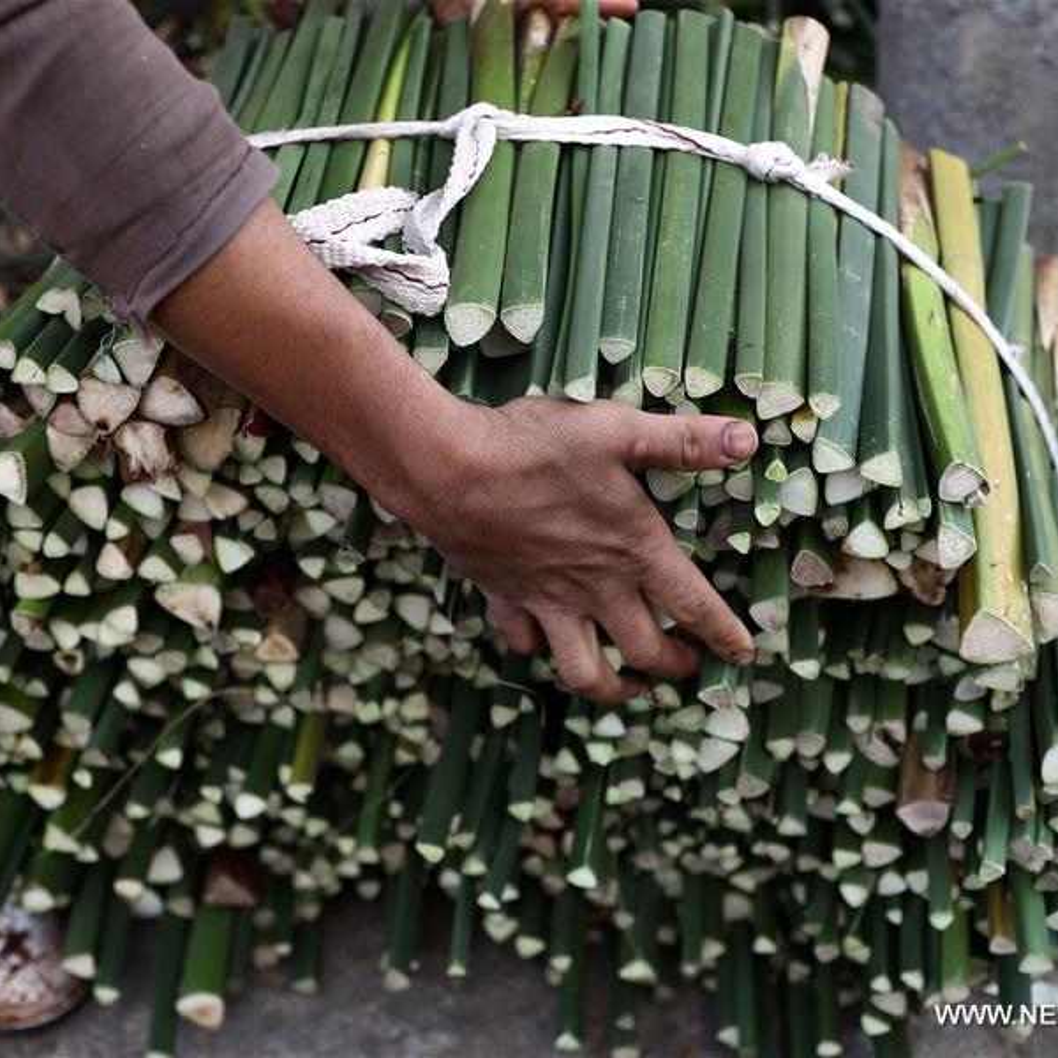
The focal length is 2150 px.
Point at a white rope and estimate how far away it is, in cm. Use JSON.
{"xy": [475, 145], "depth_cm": 104.6}
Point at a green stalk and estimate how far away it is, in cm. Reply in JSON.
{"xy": [988, 418], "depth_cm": 104.0}
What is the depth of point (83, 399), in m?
1.015
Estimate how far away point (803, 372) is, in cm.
99.4
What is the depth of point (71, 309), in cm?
102.2
